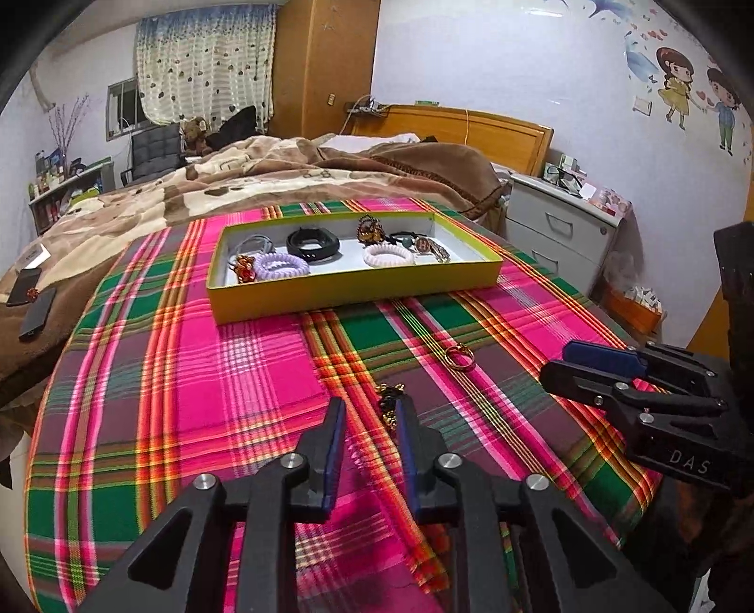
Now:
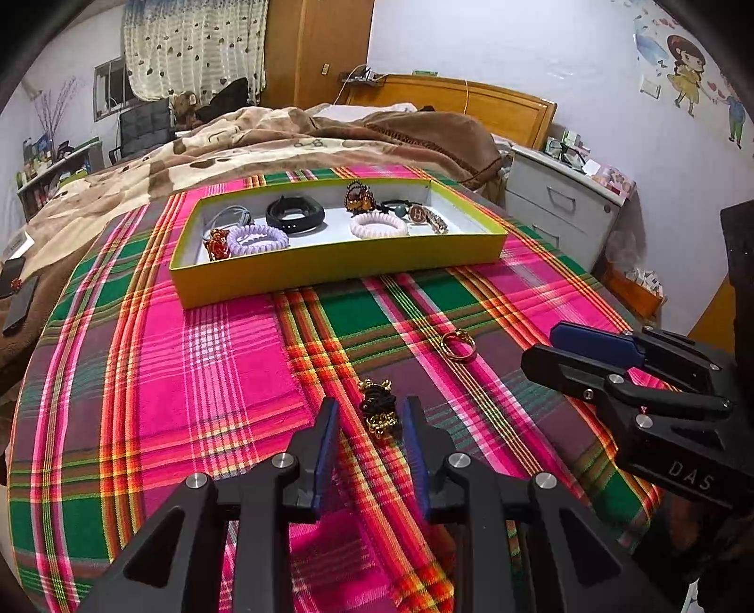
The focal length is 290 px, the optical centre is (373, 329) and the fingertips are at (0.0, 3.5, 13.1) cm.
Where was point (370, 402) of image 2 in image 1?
[387, 400]
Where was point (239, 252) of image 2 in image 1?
[266, 277]
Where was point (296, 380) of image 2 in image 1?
[322, 385]
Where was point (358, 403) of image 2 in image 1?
[375, 402]
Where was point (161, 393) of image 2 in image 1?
[199, 394]
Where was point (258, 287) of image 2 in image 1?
[285, 307]
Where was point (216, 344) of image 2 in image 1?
[249, 355]
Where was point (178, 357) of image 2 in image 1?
[214, 364]
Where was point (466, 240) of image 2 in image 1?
[466, 267]
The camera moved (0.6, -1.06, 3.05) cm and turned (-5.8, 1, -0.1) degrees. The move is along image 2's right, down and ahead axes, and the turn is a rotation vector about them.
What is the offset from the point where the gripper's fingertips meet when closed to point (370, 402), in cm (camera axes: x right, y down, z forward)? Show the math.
In image 1: (387, 400)
Lens distortion: small
Without the rotation = (387, 400) rotated by (5.8, -1, 0.1) degrees = (382, 370)
Parallax in y = 370 - 402 = -32 px
Pixels from centre = 370 - 329 = 41 px
Depth = (focal length * move down - pixels from centre * move ahead) / parallax = (290 * (-1.06) - 41 * 3.05) / (-32) = (-307.4 - 125.05) / (-32) = -432.45 / (-32) = 13.5 cm
Right of the camera = (x - centre x) * depth / focal length = (370 - 373) * 13.5 / 290 = -0.1 cm
Down from the camera = (y - centre y) * depth / focal length = (402 - 329) * 13.5 / 290 = 3.4 cm
From the fingertips = (right, down, depth) - fingertips = (-0.1, 3.4, 13.5) - (0.0, 3.5, 13.1) = (-0.1, -0.1, 0.4) cm
Between the fingers? yes
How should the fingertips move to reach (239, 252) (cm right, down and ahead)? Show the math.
In image 1: (266, 277)
Lens distortion: too large to triangulate
Depth by eye: about 20.7 cm
Right of the camera: about -10.7 cm
Down from the camera: about -6.1 cm
From the fingertips = (right, down, depth) - fingertips = (-10.7, -6.1, 20.7) - (0.0, 3.5, 13.1) = (-10.7, -9.6, 7.6) cm
Between the fingers? no
